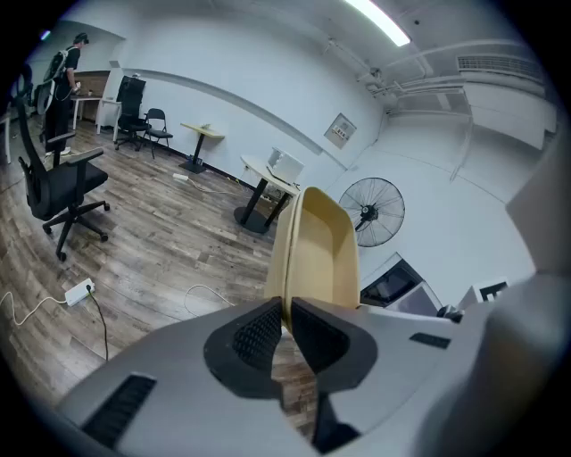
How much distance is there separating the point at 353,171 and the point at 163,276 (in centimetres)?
333.6

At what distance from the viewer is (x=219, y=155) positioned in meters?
2.424

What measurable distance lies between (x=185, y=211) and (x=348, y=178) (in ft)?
9.615

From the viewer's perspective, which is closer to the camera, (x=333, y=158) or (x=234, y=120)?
(x=234, y=120)

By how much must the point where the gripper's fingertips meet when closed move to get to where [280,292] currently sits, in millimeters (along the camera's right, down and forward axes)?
(-12, 1, 2)

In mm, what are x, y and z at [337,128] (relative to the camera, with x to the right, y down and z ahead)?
(1046, -2042, 2241)

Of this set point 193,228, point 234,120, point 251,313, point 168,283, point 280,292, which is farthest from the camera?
point 234,120

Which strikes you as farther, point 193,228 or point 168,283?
point 193,228

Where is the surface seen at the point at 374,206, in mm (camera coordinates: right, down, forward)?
(1026, -276, 1389)

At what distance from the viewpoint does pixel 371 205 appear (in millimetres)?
1411

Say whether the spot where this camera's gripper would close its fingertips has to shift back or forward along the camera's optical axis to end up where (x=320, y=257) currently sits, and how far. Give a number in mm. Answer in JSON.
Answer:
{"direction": "forward", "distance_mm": 78}

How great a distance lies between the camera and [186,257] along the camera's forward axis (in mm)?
1046

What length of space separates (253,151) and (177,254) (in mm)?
2324

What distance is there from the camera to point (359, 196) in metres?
1.536

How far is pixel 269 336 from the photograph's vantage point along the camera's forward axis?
8.7 cm

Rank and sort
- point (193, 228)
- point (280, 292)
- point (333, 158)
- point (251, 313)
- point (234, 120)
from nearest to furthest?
point (251, 313) → point (280, 292) → point (193, 228) → point (234, 120) → point (333, 158)

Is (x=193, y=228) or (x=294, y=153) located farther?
(x=294, y=153)

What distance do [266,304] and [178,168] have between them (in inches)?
117.86

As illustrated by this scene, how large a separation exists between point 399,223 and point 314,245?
1458 mm

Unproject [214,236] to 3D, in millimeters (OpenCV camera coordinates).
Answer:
(-793, 74, 1407)

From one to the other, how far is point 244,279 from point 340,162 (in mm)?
2890

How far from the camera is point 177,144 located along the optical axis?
7.059 feet

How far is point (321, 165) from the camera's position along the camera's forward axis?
2.657 meters

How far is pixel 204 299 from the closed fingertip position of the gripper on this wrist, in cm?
111.7

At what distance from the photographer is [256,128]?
218.8cm

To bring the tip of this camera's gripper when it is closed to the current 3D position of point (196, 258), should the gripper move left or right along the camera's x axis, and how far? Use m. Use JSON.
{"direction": "left", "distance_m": 0.826}

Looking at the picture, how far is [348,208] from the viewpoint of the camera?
1.627 metres
